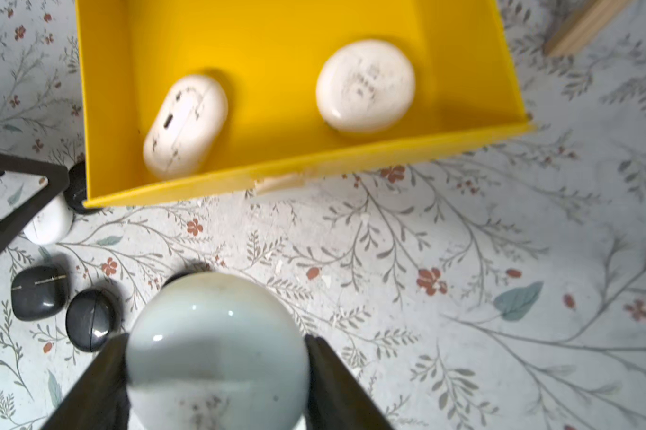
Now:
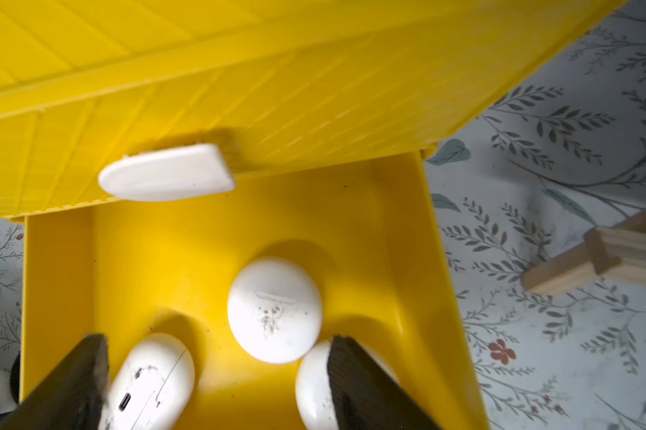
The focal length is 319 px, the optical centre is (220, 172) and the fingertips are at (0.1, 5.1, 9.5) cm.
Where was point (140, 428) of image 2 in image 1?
[184, 138]
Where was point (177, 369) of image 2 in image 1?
[213, 90]
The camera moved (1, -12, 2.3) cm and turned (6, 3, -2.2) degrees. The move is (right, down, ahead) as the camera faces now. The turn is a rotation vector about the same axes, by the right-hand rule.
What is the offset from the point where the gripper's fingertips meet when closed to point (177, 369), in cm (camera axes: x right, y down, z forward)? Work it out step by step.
Match in image 1: (213, 90)
Lens distortion: small, but non-square pixels can throw off triangulation
Depth by eye ≈ 16.6 cm
Right of the camera ≈ -2.2 cm
Down from the camera ≈ 9.6 cm
Offset = (right, down, depth) - fingertips = (-2.2, 9.6, 16.6) - (0.1, 5.1, 9.5) = (-2.3, 4.5, 7.1) cm
Between the fingers? no
